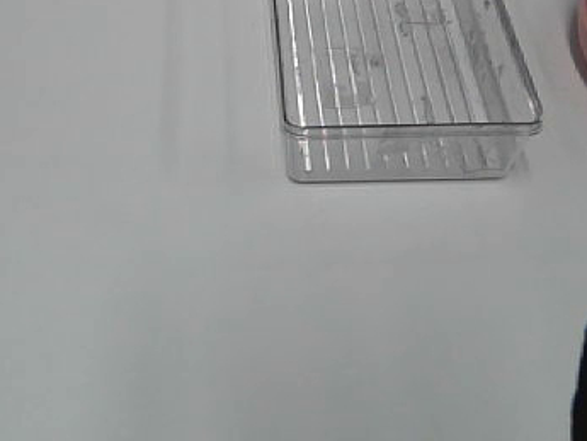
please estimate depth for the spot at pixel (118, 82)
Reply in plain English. The depth of the spot at pixel (118, 82) is 49.5 centimeters.
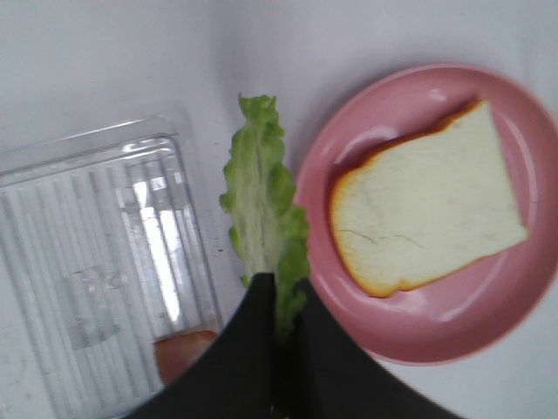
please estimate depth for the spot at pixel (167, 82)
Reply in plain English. The depth of the spot at pixel (167, 82) is 28.5 centimeters.
